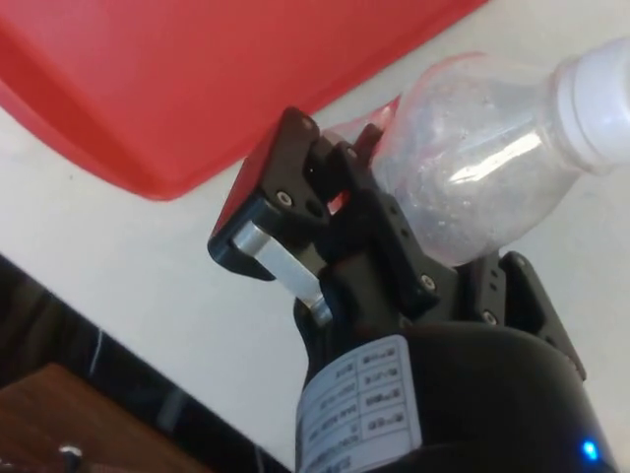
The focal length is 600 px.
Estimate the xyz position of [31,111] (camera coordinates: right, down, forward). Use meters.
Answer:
(-0.202, -0.096, 0.428)

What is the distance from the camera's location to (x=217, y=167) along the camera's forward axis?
1.659 feet

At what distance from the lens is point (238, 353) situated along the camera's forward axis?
2.267ft

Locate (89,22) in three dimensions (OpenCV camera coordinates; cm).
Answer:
(-16.5, -16.3, 43.8)

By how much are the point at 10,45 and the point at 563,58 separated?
38.8 centimetres

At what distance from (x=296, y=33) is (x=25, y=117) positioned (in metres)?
0.202

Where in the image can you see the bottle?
(472,177)

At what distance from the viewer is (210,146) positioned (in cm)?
49.5

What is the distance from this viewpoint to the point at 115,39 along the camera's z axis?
17.48 inches

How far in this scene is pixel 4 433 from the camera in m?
1.038

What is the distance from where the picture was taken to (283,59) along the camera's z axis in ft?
1.412

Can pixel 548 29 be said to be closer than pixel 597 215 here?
Yes

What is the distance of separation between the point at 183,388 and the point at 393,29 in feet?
1.758

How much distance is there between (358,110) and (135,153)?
195 mm

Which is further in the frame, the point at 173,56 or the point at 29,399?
the point at 29,399

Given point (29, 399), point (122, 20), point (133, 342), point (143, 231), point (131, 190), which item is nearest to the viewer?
point (122, 20)

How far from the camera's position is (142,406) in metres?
0.909

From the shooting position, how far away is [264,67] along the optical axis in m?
0.438
